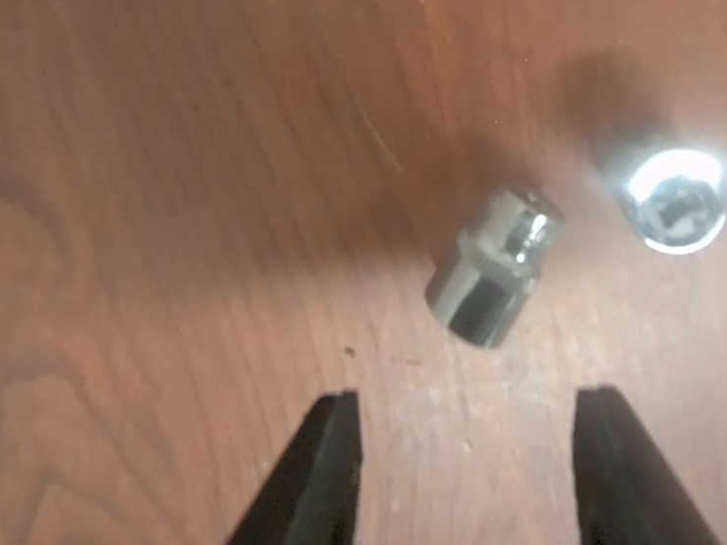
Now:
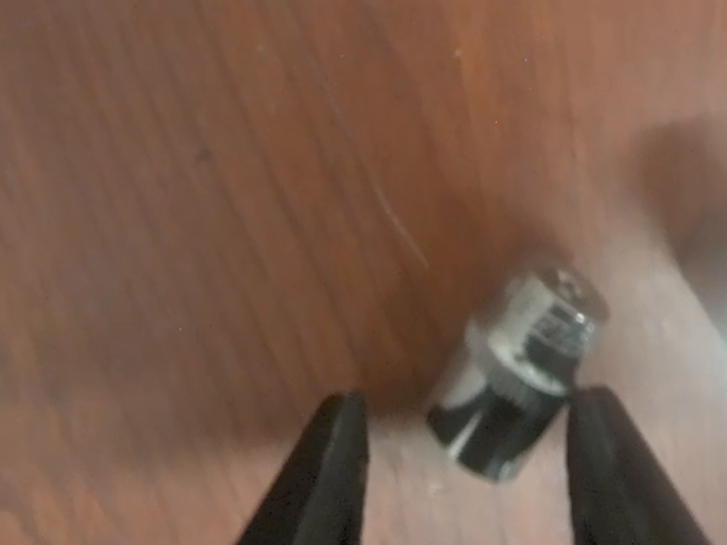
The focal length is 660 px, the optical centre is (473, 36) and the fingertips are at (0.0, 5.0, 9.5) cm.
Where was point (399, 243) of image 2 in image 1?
[377, 151]
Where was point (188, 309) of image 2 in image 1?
[212, 206]
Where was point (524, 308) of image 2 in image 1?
[504, 217]
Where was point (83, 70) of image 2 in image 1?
[135, 14]
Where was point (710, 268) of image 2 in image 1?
[622, 169]
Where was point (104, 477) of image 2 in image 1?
[142, 347]
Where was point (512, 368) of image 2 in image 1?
[496, 259]
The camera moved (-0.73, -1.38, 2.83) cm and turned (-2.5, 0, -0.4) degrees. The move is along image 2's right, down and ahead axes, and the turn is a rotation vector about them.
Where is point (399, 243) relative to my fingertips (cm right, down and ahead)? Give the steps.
In image 1: (377, 151)
Lens distortion: small
With the camera's turn undone = (377, 151) rotated by (2.5, 0, 0.4) degrees = (377, 121)
Shift in y = 121 - 243 = -122 px
Pixels from centre = 121 - 36 = 85 px
Depth = (focal length * move down - pixels from centre * move ahead) / shift = (660 * (-1.38) - 85 * 2.83) / (-122) = (-910.8 - 240.55) / (-122) = -1151.35 / (-122) = 9.4 cm
Right of the camera ~ -1.1 cm
Down from the camera ~ 2.8 cm
Offset = (right, down, depth) - fingertips = (-1.1, 2.8, 9.4) - (0.0, 5.0, 9.5) = (-1.1, -2.2, -0.1) cm
If I closed now, would that point be between the fingertips? no
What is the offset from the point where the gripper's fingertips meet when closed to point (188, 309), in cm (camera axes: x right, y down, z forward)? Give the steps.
In image 1: (212, 206)
Lens distortion: small
With the camera's turn undone = (212, 206) rotated by (2.5, 0, 0.4) degrees = (214, 174)
Shift in y = 174 - 309 = -135 px
Pixels from centre = 174 - 36 = 138 px
Depth = (focal length * move down - pixels from centre * move ahead) / shift = (660 * (-1.38) - 138 * 2.83) / (-135) = (-910.8 - 390.54) / (-135) = -1301.34 / (-135) = 9.6 cm
Right of the camera ~ -4.2 cm
Down from the camera ~ 3.7 cm
Offset = (right, down, depth) - fingertips = (-4.2, 3.7, 9.6) - (0.0, 5.0, 9.5) = (-4.2, -1.3, 0.1) cm
If I closed now, would that point be between the fingertips? maybe
